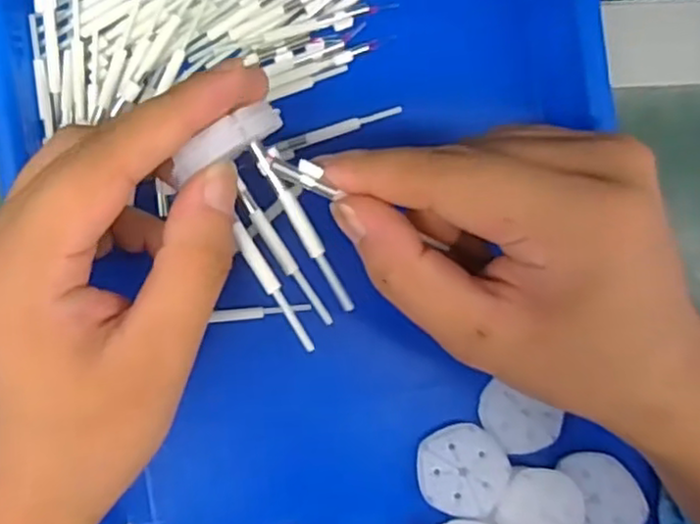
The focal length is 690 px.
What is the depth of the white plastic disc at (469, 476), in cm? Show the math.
Endpoints: (466, 422), (466, 518)
Physical size ~ 4.2 cm
Size in pixels = 518 - 422 = 96 px
Distance from the camera = focal length * physical size / size in pixels = 690 * 4.2 / 96 = 30.2 cm
